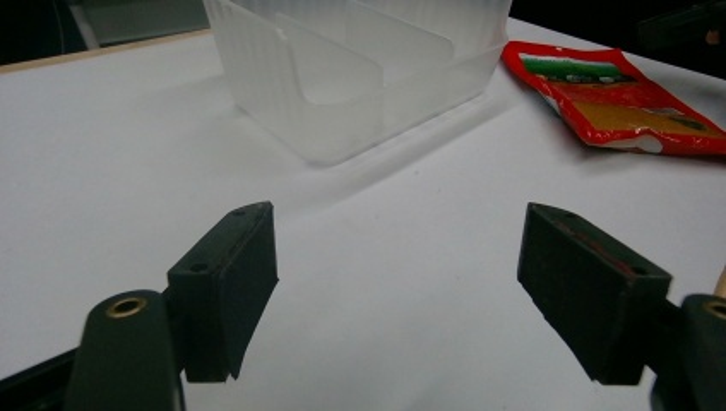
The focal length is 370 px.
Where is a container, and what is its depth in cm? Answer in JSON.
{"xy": [358, 69], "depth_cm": 25.9}
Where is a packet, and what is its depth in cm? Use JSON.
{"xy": [625, 103], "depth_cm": 34.7}
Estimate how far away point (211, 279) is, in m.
0.066
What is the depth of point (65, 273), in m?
0.189
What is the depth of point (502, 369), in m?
0.169
